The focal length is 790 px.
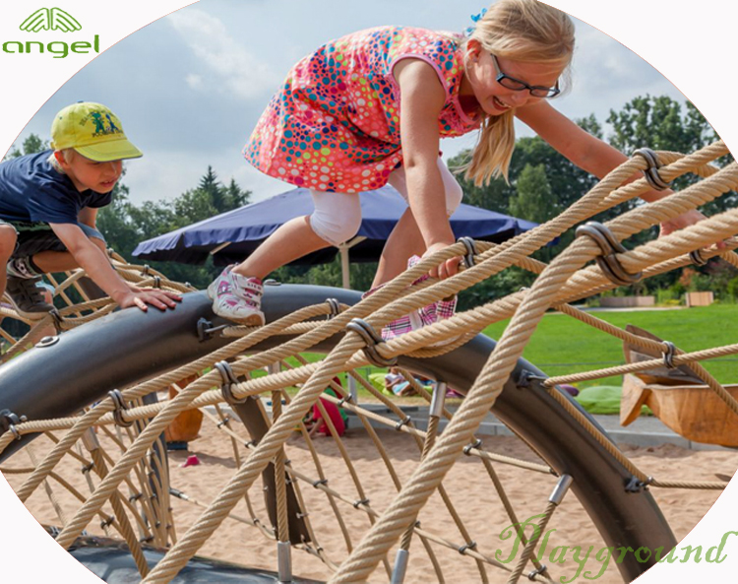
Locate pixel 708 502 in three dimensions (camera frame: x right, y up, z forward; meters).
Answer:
(1.52, -0.94, 3.53)

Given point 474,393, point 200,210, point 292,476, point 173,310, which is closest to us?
point 474,393

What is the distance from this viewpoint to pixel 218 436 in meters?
5.83

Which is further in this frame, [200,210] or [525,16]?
[200,210]

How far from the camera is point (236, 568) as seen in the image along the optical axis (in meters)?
1.56

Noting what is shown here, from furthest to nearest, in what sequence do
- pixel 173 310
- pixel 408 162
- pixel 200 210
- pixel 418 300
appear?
pixel 200 210
pixel 173 310
pixel 408 162
pixel 418 300

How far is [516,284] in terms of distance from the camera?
21.1 m

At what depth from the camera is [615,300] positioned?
60.6 feet

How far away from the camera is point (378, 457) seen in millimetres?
4875

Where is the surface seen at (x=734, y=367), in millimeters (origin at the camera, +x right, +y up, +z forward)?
(3328, -690, 7203)

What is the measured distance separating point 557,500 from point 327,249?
488 centimetres

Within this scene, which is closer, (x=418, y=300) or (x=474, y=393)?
(x=474, y=393)

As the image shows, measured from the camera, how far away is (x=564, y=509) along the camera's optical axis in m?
3.65

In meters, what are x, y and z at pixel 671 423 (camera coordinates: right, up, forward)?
(1.33, -0.58, 3.47)

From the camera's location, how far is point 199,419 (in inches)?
197

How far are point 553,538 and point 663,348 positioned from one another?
1918 millimetres

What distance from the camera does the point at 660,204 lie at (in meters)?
0.85

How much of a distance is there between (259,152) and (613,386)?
512 centimetres

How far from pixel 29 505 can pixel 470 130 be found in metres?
3.50

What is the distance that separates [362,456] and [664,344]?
3495 mm

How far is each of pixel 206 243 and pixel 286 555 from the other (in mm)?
4366

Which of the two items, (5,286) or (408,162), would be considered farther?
(5,286)

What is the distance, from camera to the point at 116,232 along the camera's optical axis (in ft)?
97.7
